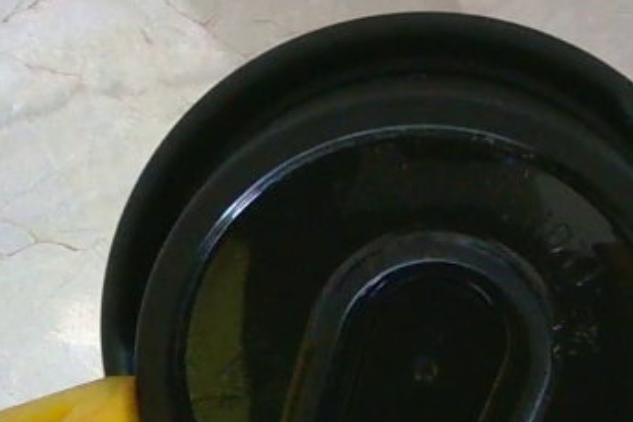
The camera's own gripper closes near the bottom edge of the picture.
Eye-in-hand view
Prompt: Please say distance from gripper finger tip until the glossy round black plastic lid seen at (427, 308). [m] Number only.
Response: 0.016

